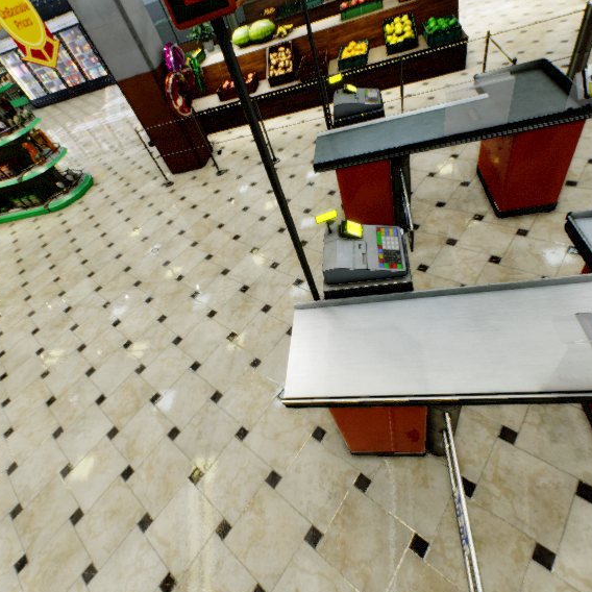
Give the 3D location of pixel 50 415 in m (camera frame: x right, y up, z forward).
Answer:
(-2.41, -1.18, 3.31)

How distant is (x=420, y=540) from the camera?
191 cm

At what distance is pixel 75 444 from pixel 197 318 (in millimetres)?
1545

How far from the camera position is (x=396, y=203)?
11.0ft

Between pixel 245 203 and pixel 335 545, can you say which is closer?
pixel 335 545

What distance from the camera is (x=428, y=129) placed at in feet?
9.58

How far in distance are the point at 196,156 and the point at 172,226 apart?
1682mm

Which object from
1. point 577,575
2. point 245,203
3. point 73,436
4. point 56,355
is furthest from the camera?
point 245,203

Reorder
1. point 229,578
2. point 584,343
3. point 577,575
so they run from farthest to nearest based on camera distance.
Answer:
point 229,578
point 577,575
point 584,343

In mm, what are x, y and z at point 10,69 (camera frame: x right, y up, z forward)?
(-11422, 9090, 13664)

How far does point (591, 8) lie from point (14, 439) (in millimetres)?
7517

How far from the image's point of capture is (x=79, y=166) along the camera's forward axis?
809 centimetres

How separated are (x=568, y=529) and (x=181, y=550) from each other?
2326mm

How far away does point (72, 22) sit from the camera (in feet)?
39.5

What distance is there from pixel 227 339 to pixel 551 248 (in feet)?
10.2

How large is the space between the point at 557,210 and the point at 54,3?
17780 millimetres

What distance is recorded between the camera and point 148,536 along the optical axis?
2343 mm

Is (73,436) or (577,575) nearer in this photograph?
(577,575)

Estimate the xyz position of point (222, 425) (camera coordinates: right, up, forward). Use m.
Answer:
(-0.60, -1.06, 2.73)

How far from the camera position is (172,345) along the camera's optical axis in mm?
3462

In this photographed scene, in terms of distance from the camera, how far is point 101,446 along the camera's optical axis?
2920 millimetres

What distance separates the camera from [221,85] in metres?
6.83

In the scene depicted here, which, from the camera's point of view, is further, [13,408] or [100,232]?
[100,232]
